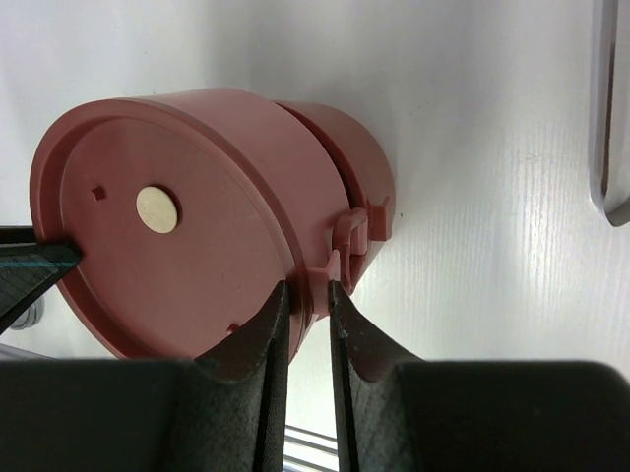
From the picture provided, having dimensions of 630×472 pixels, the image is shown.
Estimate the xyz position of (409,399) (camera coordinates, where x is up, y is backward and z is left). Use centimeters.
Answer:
(-1.6, -3.8, -1.0)

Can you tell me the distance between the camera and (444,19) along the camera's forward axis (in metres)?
0.250

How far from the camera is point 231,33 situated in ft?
1.020

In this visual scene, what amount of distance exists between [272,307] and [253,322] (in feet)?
0.043

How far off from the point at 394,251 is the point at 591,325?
148 mm

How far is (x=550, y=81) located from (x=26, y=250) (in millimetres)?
308

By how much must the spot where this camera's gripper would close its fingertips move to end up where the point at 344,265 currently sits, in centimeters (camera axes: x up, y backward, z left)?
(0.9, -0.7, -1.4)

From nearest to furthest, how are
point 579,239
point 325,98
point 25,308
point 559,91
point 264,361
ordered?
1. point 264,361
2. point 25,308
3. point 559,91
4. point 579,239
5. point 325,98

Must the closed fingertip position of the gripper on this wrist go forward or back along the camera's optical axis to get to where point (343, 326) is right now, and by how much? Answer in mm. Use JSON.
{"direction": "back", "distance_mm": 50}

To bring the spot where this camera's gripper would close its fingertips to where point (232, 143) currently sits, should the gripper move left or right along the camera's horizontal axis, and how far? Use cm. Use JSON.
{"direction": "left", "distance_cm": 2.6}

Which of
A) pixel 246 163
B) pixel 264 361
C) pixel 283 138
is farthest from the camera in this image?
pixel 283 138

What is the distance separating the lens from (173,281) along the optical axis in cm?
18.0

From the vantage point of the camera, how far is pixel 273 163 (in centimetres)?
14.0

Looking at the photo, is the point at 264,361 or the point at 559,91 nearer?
the point at 264,361

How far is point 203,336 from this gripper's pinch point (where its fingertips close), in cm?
7.0

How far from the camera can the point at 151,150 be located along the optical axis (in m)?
0.154

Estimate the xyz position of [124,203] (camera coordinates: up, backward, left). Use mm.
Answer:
(15, -171, 84)

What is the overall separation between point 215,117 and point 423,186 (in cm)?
19.0

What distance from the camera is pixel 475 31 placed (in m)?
0.245

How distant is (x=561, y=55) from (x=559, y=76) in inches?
0.46

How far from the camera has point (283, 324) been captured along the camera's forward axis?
0.106m

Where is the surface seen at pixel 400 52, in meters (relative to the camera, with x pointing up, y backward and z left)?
(0.129, -0.266, -0.060)

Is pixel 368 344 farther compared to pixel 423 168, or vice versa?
pixel 423 168

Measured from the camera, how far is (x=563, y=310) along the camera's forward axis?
0.275 m

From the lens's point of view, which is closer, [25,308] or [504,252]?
[25,308]

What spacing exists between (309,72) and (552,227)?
0.685 ft

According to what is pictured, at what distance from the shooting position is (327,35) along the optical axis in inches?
11.10
